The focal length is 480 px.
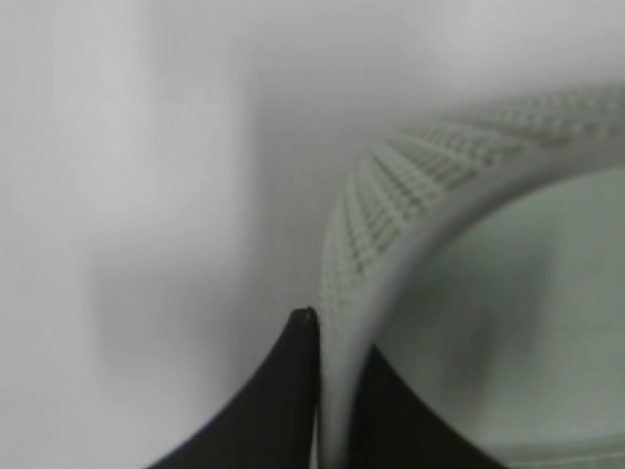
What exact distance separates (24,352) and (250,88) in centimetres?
11.4

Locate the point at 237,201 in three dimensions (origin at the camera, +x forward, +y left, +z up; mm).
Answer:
(146, 24, 6)

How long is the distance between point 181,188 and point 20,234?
5.1cm

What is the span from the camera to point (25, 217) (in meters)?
0.145

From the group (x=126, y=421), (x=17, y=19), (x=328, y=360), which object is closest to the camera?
(x=328, y=360)

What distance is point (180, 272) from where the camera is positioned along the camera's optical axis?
15.3 centimetres

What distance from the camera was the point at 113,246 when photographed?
0.149 m

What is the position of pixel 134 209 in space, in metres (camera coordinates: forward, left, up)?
(0.146, 0.055, 0.003)

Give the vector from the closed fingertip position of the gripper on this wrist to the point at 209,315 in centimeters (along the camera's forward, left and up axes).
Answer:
(3.8, 3.7, 0.2)

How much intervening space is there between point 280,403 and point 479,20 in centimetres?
11.3

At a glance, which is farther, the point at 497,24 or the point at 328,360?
the point at 497,24

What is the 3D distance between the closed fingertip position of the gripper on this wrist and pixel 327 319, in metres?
0.014

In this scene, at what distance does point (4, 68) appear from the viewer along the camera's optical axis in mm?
132

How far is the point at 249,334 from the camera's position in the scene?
0.527 feet

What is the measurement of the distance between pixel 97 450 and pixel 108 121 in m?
0.118

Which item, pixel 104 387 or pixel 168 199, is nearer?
pixel 168 199

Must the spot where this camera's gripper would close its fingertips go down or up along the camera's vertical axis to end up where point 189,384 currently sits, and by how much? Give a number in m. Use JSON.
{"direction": "down", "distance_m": 0.024}

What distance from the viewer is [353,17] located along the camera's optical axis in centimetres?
13.1

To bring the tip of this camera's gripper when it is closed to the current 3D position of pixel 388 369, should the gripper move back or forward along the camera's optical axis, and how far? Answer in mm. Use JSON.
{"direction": "back", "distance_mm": 32}

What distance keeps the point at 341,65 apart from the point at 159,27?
1.97 inches

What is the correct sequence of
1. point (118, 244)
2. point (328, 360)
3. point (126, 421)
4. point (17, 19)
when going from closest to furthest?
point (328, 360), point (17, 19), point (118, 244), point (126, 421)

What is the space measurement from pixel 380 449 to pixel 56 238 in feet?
0.405

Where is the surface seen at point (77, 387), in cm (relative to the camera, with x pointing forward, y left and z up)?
(16.5, 8.1, -5.7)

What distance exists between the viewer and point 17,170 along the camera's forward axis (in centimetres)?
14.1

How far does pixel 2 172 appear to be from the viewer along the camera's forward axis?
140 millimetres

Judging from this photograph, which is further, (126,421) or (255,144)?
(126,421)

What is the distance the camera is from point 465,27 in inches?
5.24
